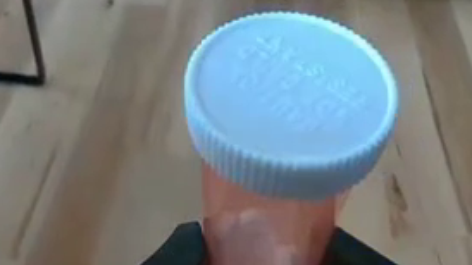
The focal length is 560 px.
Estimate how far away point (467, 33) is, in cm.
49.5
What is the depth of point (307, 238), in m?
0.09
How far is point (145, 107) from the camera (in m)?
0.41
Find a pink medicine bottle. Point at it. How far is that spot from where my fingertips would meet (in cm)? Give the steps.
Where the fingertips would meet: pixel (270, 253), depth ≈ 11.0 cm
Pink medicine bottle: pixel (290, 81), depth ≈ 7.1 cm
Ahead = object depth − fingertip depth = 7.1 − 11.0 = -3.9 cm
Right of the fingertips ≈ -0.1 cm
Down from the fingertips ≈ -2.9 cm
Straight-line distance = √(ahead² + right² + down²) = √((-3.9)² + (-0.1)² + (-2.9)²) = 4.9 cm
